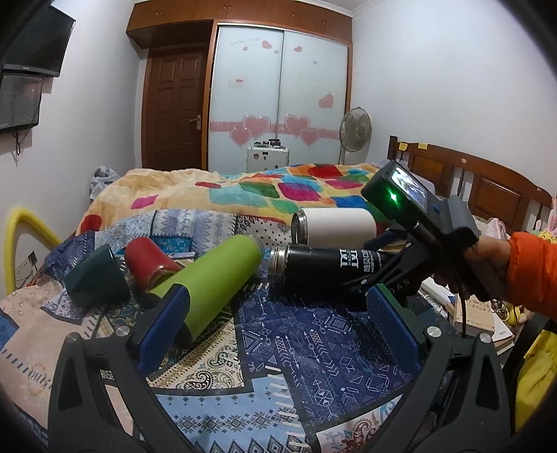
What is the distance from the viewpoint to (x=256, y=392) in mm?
142

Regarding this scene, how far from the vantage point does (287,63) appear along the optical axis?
1773 mm

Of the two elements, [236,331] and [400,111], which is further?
[400,111]

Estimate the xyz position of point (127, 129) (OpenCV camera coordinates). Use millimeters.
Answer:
(-1812, -1133, 1890)

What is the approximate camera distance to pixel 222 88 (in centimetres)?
176.5

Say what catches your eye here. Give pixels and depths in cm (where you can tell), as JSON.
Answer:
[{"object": "white cup", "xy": [334, 227], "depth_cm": 32.9}, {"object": "colourful quilt", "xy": [265, 192]}, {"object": "red cup", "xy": [146, 265], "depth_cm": 21.9}, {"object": "patterned blue cloth", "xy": [313, 342], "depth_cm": 19.9}, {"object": "dark green cup", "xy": [94, 279]}, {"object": "wooden headboard", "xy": [487, 188]}]

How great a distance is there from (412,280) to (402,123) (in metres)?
1.761

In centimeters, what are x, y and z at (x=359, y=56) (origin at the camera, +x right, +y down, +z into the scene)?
(89.2, -186.4, 171.4)

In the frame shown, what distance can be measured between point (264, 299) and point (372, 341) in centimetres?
14.4

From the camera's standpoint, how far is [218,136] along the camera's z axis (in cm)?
196.2

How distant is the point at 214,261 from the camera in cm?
23.4

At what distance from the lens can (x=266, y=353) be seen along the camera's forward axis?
0.601 ft

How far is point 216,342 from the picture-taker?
19.2 cm

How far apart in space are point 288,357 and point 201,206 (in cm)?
48.1

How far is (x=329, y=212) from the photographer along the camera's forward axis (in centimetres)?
34.4

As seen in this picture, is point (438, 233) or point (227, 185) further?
point (227, 185)

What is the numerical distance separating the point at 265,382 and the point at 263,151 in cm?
178.9

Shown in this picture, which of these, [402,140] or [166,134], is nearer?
[402,140]
